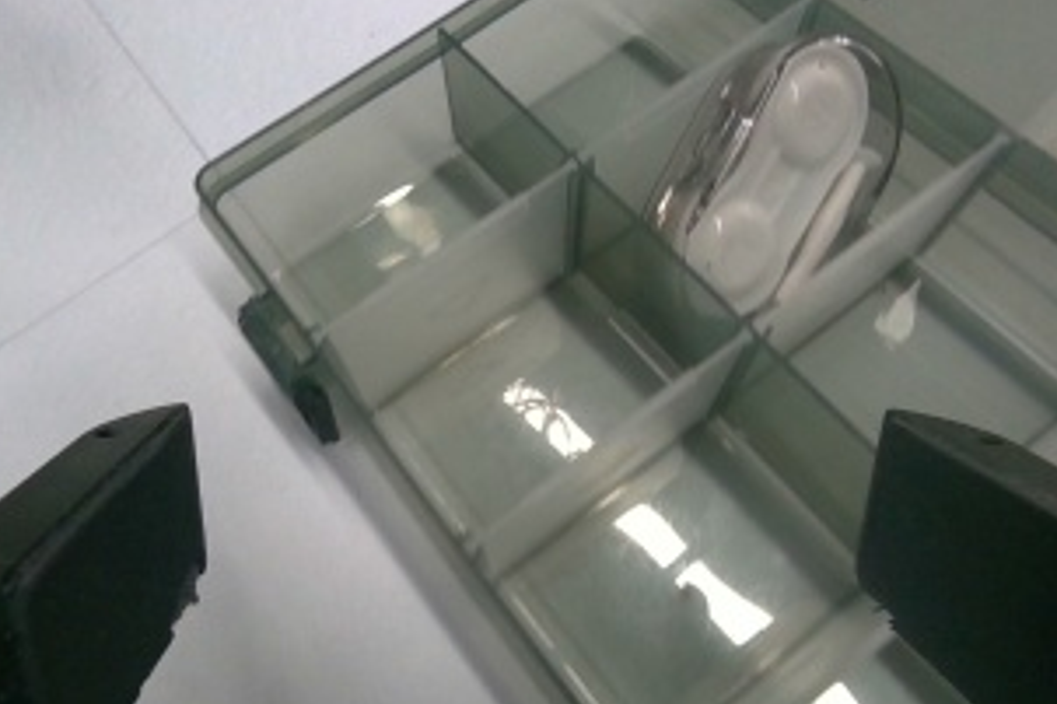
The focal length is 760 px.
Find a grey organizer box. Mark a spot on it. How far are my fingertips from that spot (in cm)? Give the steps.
Where the fingertips would meet: at (520, 449), depth ≈ 11.2 cm
Grey organizer box: at (624, 432), depth ≈ 13.7 cm
Ahead = object depth - fingertip depth = 13.7 - 11.2 = 2.5 cm
Right of the fingertips ≈ 2.1 cm
Down from the fingertips ≈ -0.2 cm
Distance = √(ahead² + right² + down²) = √(2.5² + 2.1² + (-0.2)²) = 3.3 cm
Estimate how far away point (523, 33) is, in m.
0.22
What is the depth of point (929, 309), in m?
0.17
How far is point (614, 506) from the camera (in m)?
0.17
